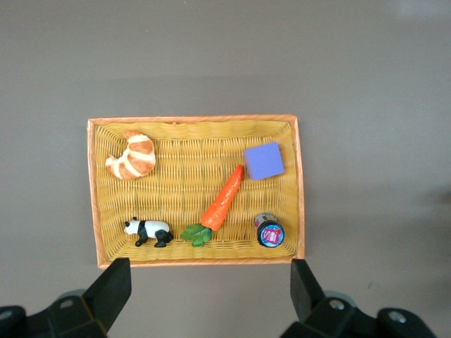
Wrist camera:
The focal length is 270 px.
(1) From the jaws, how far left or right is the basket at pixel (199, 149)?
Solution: It's 1.9 in to the left.
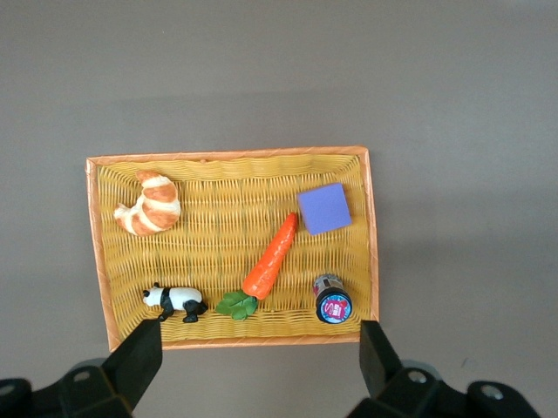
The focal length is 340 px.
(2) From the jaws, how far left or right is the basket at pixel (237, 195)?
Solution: It's 2.4 in to the left.
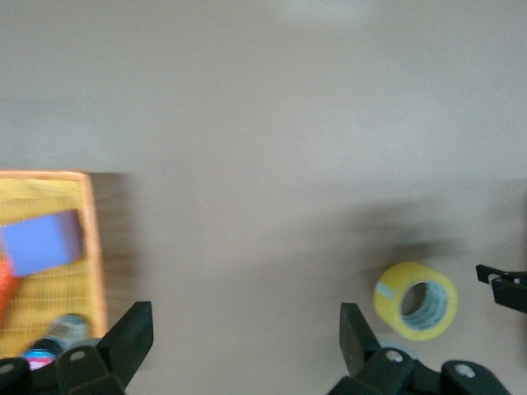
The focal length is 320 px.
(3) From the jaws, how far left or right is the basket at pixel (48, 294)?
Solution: It's 11.2 in to the left.
